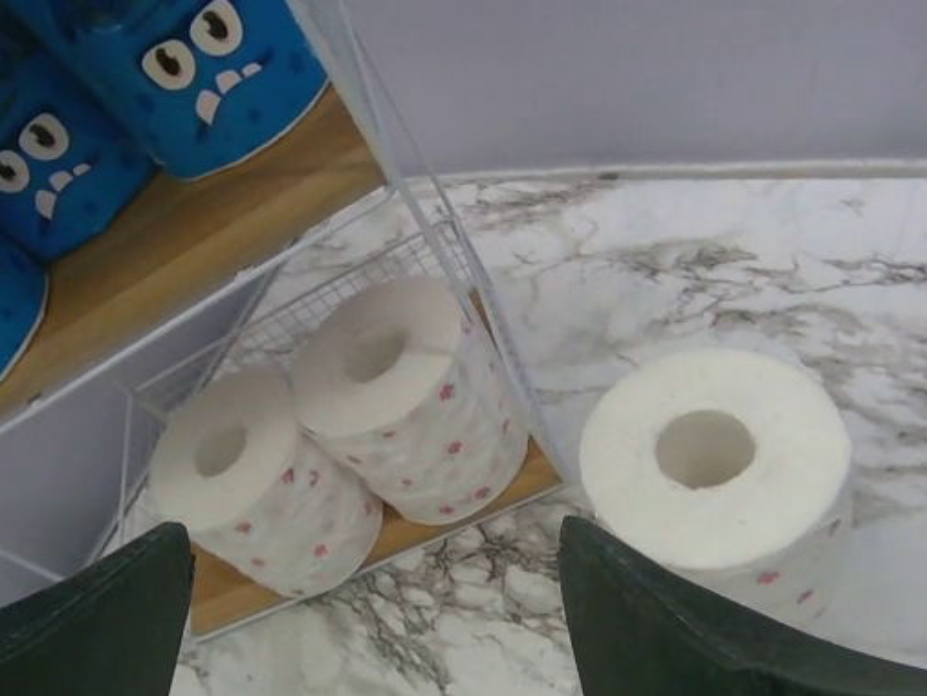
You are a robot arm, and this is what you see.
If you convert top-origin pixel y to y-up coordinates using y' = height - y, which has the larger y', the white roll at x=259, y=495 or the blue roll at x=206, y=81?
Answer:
the blue roll
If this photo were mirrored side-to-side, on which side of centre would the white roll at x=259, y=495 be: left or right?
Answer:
right
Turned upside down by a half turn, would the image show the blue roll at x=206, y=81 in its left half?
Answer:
no
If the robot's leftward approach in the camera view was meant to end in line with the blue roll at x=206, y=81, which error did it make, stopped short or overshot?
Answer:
stopped short
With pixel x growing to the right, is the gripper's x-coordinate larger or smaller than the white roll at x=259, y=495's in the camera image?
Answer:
larger
